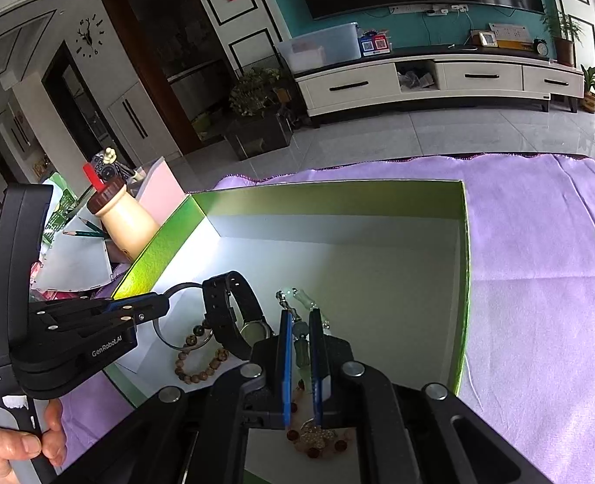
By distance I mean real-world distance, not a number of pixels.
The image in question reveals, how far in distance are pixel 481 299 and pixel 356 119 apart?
1.664 m

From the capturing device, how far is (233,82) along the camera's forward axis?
1821 millimetres

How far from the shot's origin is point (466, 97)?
1.226 metres

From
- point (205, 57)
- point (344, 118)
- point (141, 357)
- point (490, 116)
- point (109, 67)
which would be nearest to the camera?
point (141, 357)

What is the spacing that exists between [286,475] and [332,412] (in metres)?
0.122

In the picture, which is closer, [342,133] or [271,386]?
[271,386]

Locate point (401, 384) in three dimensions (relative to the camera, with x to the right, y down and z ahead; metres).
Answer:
(0.068, 0.092, 0.147)

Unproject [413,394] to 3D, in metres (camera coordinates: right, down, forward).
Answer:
(0.035, 0.046, 0.066)

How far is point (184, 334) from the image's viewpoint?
0.794 feet

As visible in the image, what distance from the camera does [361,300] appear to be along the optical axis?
204 millimetres

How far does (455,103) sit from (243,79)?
1.408 meters

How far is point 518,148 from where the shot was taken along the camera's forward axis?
90.6cm

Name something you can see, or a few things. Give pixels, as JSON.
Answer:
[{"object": "purple cloth", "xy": [546, 293]}, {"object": "silver necklace", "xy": [302, 345]}, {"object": "pink bead bracelet", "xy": [319, 439]}]

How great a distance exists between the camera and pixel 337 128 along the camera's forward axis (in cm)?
157.9

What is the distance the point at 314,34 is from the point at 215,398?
5.488 ft

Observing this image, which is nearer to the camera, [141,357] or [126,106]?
[141,357]

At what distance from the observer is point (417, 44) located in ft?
4.261

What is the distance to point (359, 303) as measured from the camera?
0.666 ft
